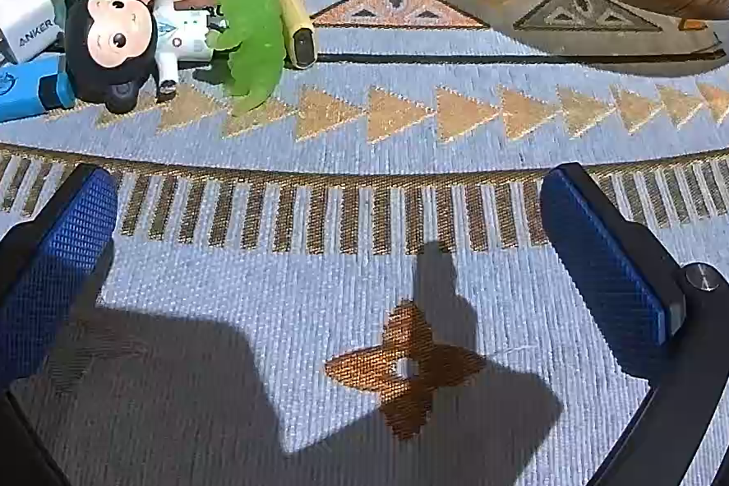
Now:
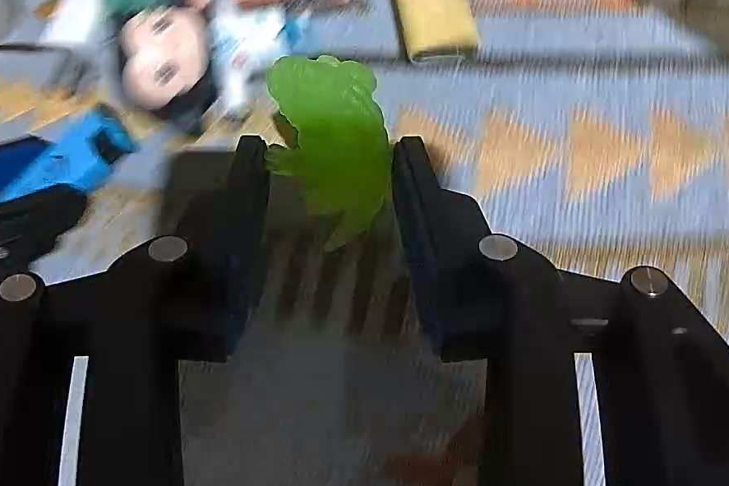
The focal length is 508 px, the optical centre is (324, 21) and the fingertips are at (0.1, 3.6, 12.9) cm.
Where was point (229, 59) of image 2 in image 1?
[167, 41]
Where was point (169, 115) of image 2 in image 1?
[112, 82]
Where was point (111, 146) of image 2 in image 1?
[54, 96]
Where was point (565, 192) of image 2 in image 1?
[438, 136]
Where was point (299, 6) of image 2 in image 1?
[220, 14]
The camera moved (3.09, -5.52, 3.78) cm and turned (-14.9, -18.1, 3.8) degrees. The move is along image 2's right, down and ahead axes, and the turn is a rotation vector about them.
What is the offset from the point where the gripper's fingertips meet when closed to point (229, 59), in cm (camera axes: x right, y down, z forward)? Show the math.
Same point in image 1: (167, 41)
Lens distortion: small
With the camera's turn undone = (167, 41) rotated by (14.9, 18.1, -3.8) degrees = (329, -87)
Disparity in y = -87 − 59 = -146 px
Pixels from centre = -87 − 21 = -108 px
Depth = (focal length × move down − pixels from centre × move ahead) / disparity = (508 × (-5.52) − (-108) × 3.78) / (-146) = (-2804.16 − (-408.24)) / (-146) = -2395.92 / (-146) = 16.4 cm
Right of the camera = (x − centre x) × depth / focal length = (229 − 324) × 16.4 / 508 = -3.1 cm
Down from the camera = (y − centre y) × depth / focal length = (59 − 21) × 16.4 / 508 = 1.2 cm
From the fingertips = (right, down, depth) − fingertips = (-3.1, 1.2, 16.4) − (0.1, 3.6, 12.9) = (-3.2, -2.4, 3.5) cm
Between the fingers? no
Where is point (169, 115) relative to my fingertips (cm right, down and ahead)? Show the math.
Same point in image 1: (112, 82)
Lens distortion: noticeable, but triangulation still works here
With the camera's turn undone = (112, 82) rotated by (14.9, 18.1, -3.8) degrees = (284, -44)
Disparity in y = -44 − 115 = -159 px
Pixels from centre = -44 − 21 = -65 px
Depth = (focal length × move down − pixels from centre × move ahead) / disparity = (508 × (-5.52) − (-65) × 3.78) / (-159) = (-2804.16 − (-245.7)) / (-159) = -2558.46 / (-159) = 16.1 cm
Right of the camera ≈ -5.1 cm
Down from the camera ≈ 3.1 cm
From the fingertips = (right, down, depth) − fingertips = (-5.1, 3.1, 16.1) − (0.1, 3.6, 12.9) = (-5.2, -0.5, 3.2) cm
Between the fingers? no
